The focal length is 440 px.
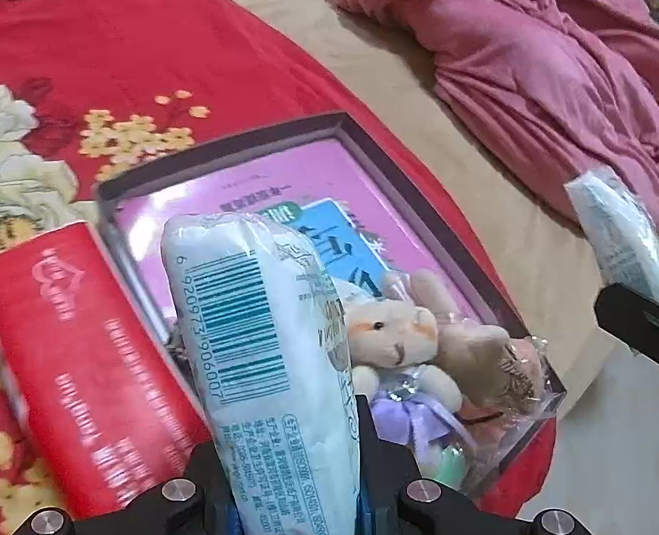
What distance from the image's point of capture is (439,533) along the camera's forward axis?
0.063 metres

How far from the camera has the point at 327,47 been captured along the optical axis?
0.508m

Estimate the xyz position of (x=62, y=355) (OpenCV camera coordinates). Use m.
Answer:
(-0.112, 0.036, 0.158)

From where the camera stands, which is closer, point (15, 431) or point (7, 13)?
point (15, 431)

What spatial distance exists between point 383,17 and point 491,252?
1.236 ft

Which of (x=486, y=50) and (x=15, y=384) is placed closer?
(x=15, y=384)

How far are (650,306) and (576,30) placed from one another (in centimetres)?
50.8

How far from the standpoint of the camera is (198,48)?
41.7 cm

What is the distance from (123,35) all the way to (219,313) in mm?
469

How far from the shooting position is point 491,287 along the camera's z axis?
1.060 feet

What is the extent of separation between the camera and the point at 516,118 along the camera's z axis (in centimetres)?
43.0

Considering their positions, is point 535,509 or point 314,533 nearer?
point 314,533

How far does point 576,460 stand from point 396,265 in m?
0.888

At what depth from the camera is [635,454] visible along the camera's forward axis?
0.935 metres

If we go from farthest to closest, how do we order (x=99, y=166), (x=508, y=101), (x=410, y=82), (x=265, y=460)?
(x=410, y=82) > (x=508, y=101) > (x=99, y=166) > (x=265, y=460)

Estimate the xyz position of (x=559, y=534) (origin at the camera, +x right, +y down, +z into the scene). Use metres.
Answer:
(0.042, 0.047, 0.060)

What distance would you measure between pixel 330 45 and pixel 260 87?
0.527 feet

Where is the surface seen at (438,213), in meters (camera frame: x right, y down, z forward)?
(0.087, -0.044, 0.342)

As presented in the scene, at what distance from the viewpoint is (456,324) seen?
9.67 inches

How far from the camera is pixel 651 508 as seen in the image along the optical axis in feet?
2.853

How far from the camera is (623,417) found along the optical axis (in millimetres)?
977

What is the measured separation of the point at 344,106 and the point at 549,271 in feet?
0.872

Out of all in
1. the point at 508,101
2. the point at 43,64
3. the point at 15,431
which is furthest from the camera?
the point at 508,101
